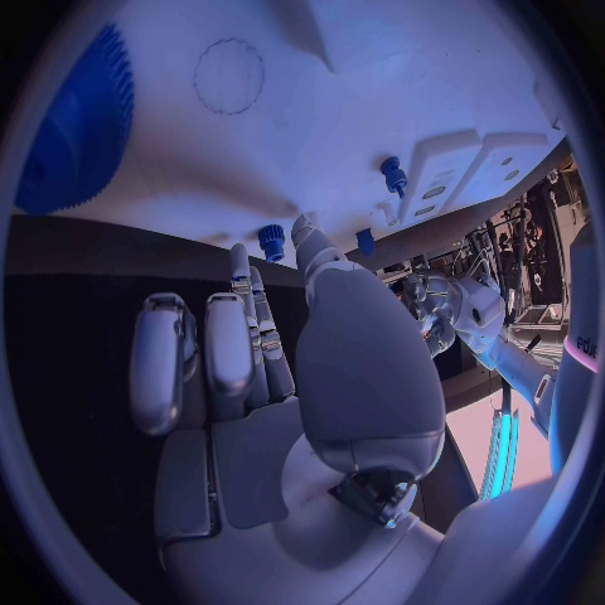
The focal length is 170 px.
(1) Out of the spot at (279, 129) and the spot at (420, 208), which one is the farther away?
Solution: the spot at (420, 208)
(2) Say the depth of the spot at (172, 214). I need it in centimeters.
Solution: 7.9 cm
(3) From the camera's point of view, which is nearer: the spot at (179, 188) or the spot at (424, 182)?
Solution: the spot at (179, 188)
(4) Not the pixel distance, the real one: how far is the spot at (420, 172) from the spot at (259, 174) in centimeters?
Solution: 11.0 cm
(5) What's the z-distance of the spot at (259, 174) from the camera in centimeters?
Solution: 8.0 cm
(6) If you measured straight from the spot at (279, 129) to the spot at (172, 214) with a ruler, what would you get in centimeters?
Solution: 7.2 cm
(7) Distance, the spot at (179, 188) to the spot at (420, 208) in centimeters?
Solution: 21.2 cm
